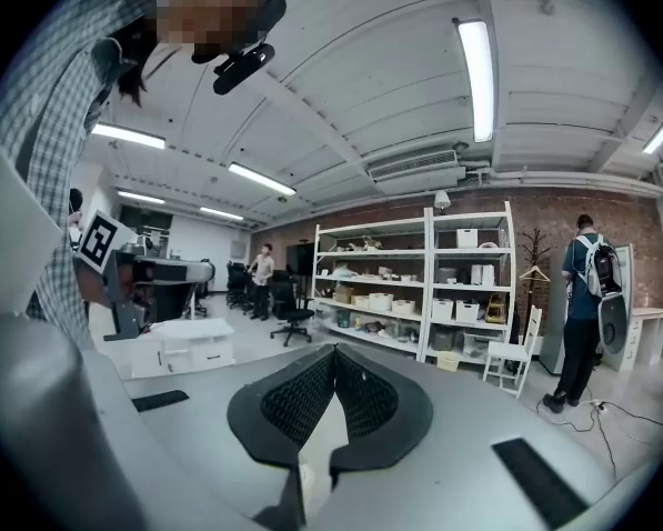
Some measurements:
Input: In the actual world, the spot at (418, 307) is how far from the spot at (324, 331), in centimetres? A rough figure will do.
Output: My estimate is 164 cm.
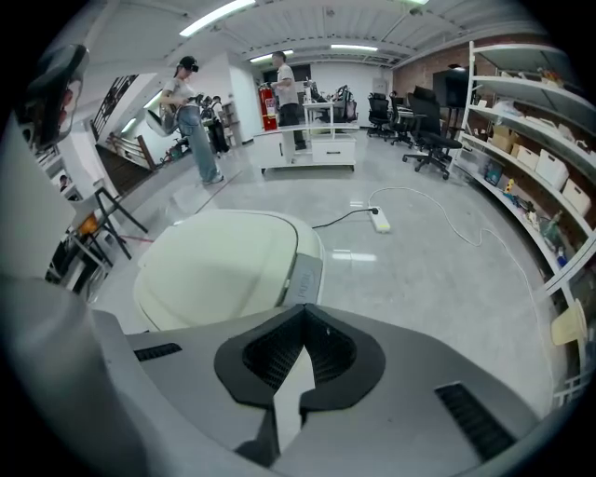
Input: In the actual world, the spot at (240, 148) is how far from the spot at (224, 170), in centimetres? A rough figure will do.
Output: My estimate is 178 cm.
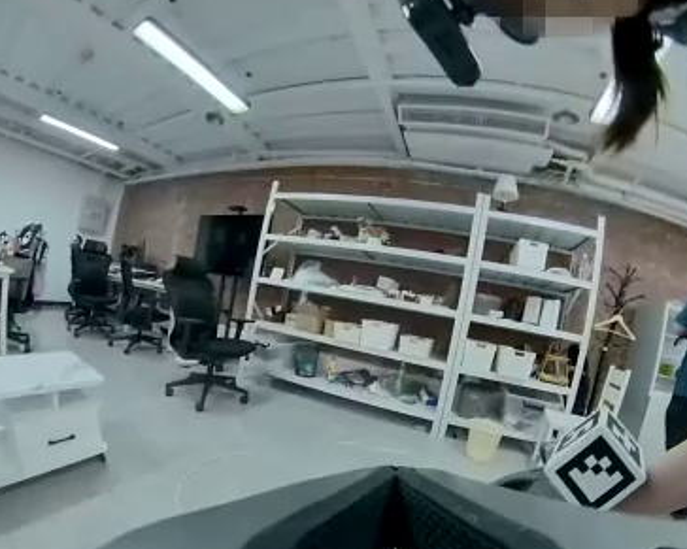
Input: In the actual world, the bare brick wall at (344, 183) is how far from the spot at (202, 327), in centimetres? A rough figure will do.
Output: My estimate is 212 cm.
